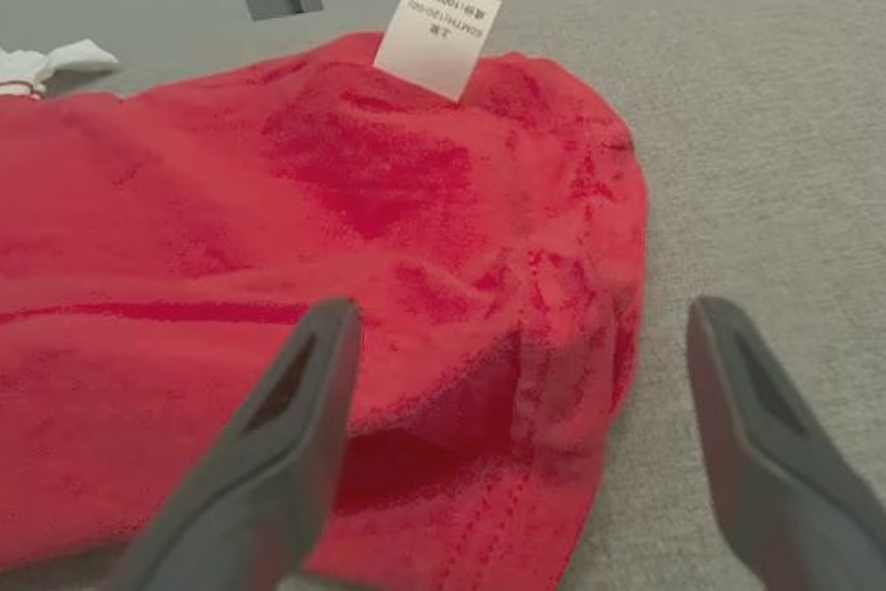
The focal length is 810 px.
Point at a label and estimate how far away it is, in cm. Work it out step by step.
Location: (443, 18)
Edge pixels: (394, 16), (480, 52)
Size in pixels = √((480 - 394)² + (52 - 16)²) = 93 px
True size ≈ 2.5 cm
Distance from the camera = focal length × true size / size in pixels = 810 × 2.5 / 93 = 21.8 cm
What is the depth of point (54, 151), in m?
0.257
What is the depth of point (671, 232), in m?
0.207
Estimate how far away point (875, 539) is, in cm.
7.0
